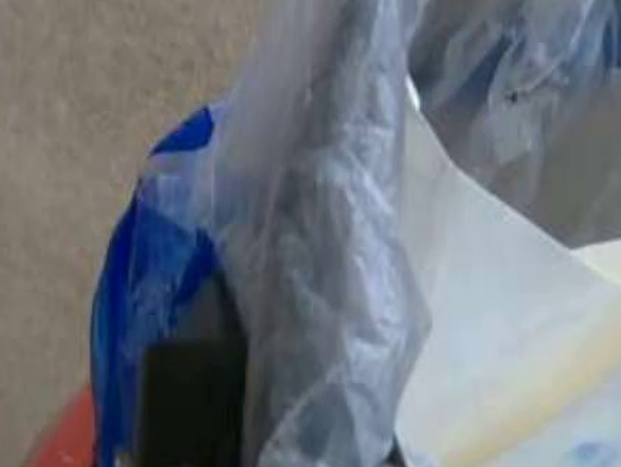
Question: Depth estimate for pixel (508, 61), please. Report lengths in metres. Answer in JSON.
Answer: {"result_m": 0.17}

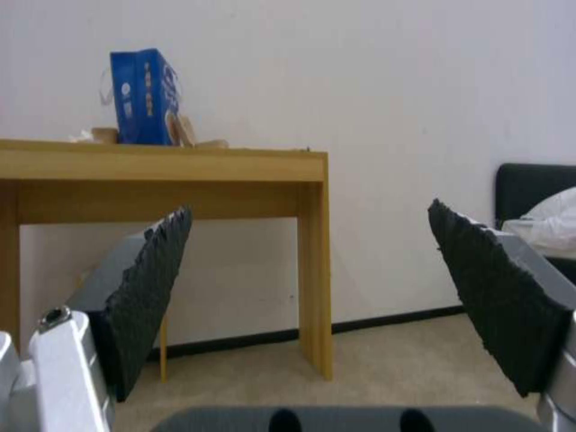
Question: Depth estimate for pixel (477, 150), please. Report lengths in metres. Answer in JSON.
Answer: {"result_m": 2.11}

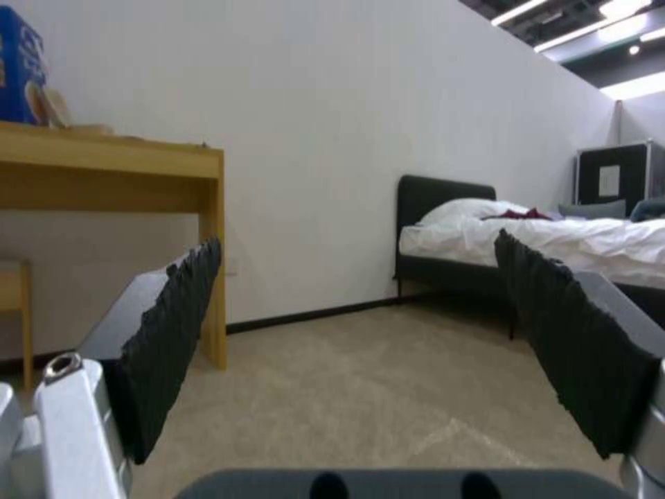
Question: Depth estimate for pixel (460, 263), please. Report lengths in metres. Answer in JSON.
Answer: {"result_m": 2.35}

